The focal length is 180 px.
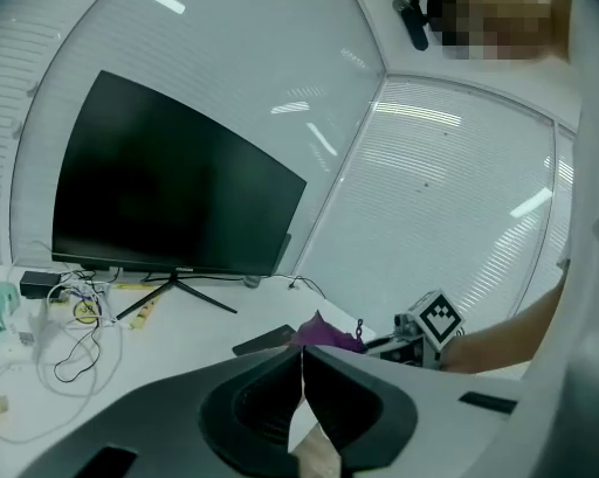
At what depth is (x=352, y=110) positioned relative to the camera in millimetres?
913

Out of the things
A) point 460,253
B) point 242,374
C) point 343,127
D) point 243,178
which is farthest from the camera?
point 343,127

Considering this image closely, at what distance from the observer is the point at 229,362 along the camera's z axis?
0.069 meters

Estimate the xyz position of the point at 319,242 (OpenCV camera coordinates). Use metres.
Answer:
(0.125, 0.021, 1.079)

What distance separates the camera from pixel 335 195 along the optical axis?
1071 millimetres

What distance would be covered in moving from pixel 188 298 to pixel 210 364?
232 mm

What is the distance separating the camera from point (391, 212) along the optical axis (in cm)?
87.3

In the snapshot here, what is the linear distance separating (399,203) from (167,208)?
0.967m

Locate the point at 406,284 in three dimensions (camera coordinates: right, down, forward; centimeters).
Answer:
(53.2, 21.8, 77.4)

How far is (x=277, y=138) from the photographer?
65.9 centimetres

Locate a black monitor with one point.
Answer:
[164,188]

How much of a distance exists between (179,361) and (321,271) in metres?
0.868

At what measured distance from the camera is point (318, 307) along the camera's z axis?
0.811 metres

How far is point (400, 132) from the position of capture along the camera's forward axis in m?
0.895

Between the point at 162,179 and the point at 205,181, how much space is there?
0.311ft

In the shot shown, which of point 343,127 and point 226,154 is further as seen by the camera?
point 343,127

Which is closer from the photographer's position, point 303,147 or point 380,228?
point 303,147

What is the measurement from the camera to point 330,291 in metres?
0.990
